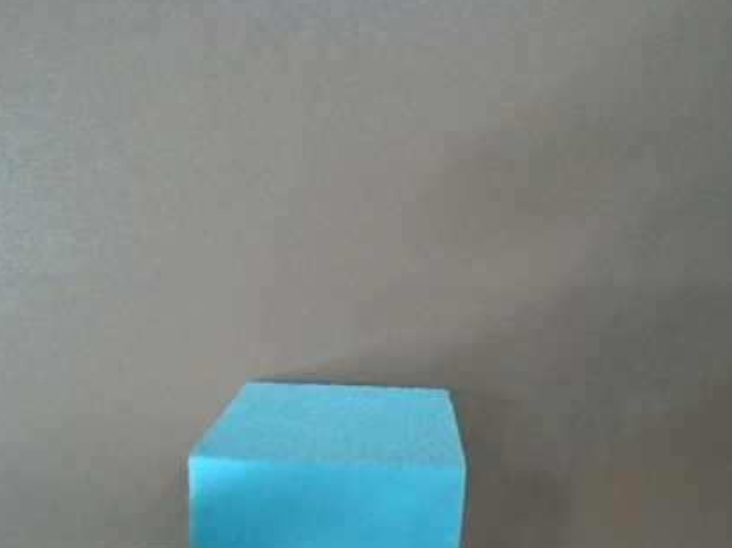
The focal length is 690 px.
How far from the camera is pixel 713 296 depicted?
7.65 inches

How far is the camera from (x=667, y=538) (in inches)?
8.01

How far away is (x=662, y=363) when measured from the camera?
0.197 meters

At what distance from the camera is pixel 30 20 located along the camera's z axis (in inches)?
7.27

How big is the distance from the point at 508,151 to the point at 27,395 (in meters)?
0.150

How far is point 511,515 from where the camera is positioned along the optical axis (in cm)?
20.2

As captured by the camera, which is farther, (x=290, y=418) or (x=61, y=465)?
(x=61, y=465)

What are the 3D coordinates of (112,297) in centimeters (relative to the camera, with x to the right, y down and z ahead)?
(-6.9, 0.7, 19.4)

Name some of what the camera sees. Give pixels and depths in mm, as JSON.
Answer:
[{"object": "block", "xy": [329, 543], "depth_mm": 142}]

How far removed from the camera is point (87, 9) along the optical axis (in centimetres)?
18.4

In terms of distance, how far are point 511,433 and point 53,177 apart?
0.476ft

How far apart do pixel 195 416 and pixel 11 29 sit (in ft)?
0.362

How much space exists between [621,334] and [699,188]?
4.7 cm

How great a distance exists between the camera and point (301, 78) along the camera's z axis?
0.611 feet

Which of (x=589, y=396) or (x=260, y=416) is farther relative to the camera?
(x=589, y=396)

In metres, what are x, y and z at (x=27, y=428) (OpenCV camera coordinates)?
(-0.096, 0.044, 0.198)

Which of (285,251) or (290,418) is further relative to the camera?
(285,251)

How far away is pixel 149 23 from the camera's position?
185 millimetres
